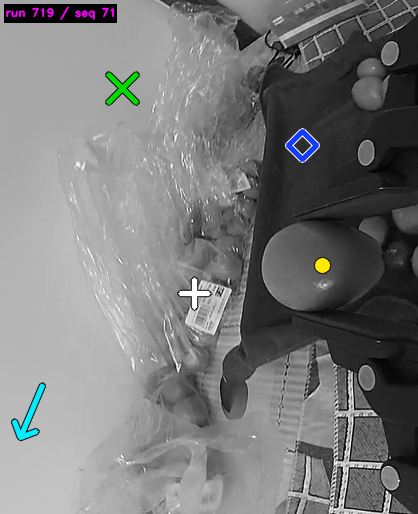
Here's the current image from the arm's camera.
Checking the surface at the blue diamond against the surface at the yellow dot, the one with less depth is the surface at the yellow dot.
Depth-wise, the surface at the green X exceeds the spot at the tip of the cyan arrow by 185 mm.
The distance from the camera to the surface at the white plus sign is 375 mm.
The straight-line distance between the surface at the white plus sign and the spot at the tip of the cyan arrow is 269 mm.
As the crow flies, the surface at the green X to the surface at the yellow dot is 505 mm.
